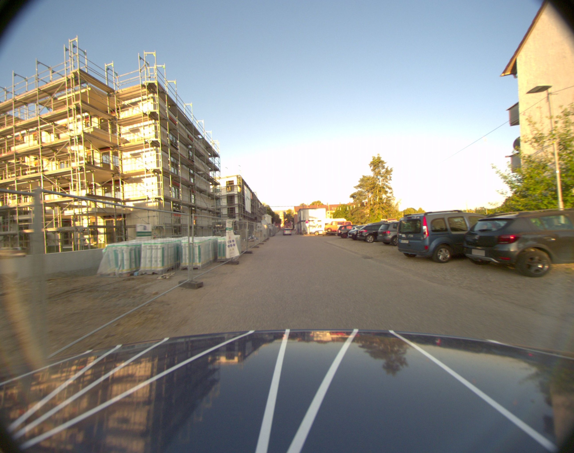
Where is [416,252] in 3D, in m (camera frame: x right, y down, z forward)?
(4.75, 0.89, 7.47)

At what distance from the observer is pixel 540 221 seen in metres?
5.01

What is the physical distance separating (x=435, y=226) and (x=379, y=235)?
5.12 m

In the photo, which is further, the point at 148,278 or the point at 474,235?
the point at 148,278

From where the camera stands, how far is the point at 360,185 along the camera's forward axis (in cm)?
6218

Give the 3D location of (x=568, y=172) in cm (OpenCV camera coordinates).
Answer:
(1028, -204, 739)

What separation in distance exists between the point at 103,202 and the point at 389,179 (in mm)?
55693

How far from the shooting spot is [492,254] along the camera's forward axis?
5.36m

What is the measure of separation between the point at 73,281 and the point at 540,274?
14151 mm

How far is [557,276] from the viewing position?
508 cm

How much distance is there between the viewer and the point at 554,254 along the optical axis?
15.8ft

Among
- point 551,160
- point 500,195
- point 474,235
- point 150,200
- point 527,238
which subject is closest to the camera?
point 527,238

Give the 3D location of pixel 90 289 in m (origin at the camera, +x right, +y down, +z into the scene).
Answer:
(-5.89, 1.81, 6.00)

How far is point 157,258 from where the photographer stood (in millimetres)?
6975

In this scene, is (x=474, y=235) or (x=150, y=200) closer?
(x=474, y=235)

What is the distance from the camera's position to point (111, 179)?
569 inches

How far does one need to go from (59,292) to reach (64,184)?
1700cm

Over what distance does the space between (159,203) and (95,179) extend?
5.42 meters

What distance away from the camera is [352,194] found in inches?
2473

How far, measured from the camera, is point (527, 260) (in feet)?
15.9

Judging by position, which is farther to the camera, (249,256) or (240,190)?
(240,190)

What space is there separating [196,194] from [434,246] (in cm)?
2249

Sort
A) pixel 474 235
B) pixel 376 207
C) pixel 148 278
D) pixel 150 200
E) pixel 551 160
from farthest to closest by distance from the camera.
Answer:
pixel 376 207
pixel 150 200
pixel 551 160
pixel 148 278
pixel 474 235
